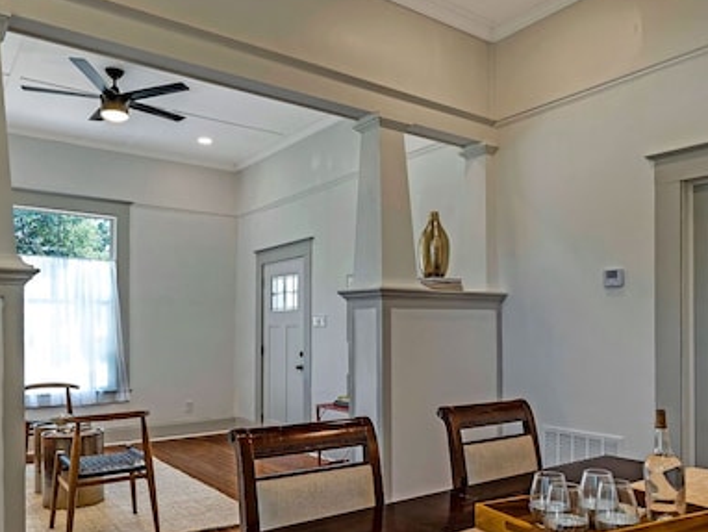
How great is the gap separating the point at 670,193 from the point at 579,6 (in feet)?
4.17

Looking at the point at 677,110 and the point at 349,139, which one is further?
the point at 349,139

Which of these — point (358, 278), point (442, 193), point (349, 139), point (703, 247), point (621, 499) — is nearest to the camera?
point (621, 499)

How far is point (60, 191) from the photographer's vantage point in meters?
6.04

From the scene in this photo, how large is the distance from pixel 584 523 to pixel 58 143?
6.13 metres

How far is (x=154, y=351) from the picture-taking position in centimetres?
644

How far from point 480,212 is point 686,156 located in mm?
1320

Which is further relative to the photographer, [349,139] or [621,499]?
[349,139]

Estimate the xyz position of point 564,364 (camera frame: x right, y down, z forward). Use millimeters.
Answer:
(1251, 589, 3507)

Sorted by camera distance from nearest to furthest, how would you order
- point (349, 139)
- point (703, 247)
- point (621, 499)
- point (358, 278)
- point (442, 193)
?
1. point (621, 499)
2. point (703, 247)
3. point (358, 278)
4. point (442, 193)
5. point (349, 139)

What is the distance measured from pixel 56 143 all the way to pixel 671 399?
5.76m

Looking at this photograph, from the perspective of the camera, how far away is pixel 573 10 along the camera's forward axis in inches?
143

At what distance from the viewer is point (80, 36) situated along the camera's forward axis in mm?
2621

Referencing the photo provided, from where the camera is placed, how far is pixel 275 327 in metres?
6.40

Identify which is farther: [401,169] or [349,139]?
[349,139]

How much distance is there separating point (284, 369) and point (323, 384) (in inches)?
31.8

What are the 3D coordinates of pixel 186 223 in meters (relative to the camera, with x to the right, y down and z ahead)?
(-1.86, -0.45, 6.81)

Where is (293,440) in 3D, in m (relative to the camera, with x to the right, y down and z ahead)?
(-0.16, 0.45, 1.53)

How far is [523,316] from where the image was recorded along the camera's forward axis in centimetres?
379

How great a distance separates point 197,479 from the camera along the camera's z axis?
4.62 m

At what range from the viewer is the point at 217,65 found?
2949mm

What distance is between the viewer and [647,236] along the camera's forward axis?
317cm

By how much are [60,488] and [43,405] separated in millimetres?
2013
